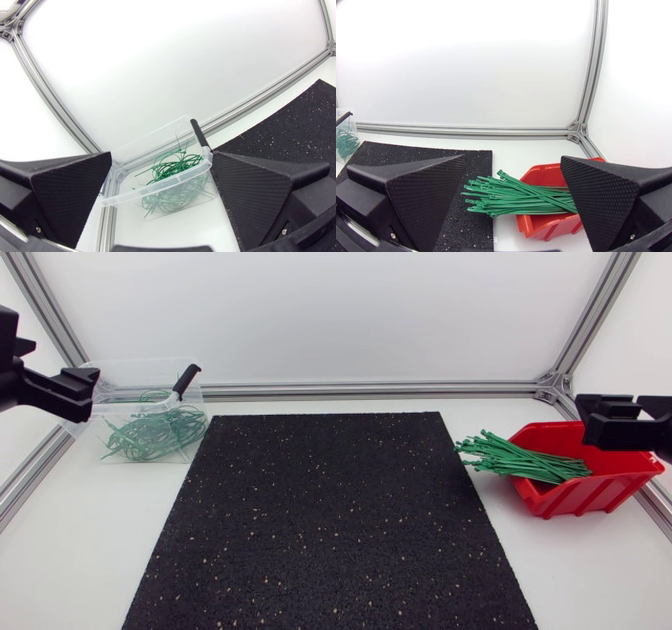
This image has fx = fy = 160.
How much greater is the camera distance to the surface at (539, 108) than to the surface at (456, 6)? Answer: about 21.0 cm
Is the surface at (489, 72) nearer to the camera than the surface at (637, 38), or the other way round? Answer: the surface at (637, 38)
Depth-wise, the surface at (619, 111) or the surface at (448, 224): which comes first? Answer: the surface at (448, 224)
